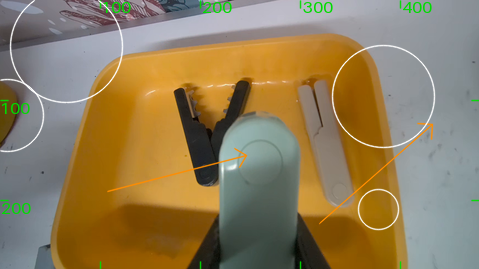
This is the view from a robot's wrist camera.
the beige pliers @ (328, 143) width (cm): 3.4
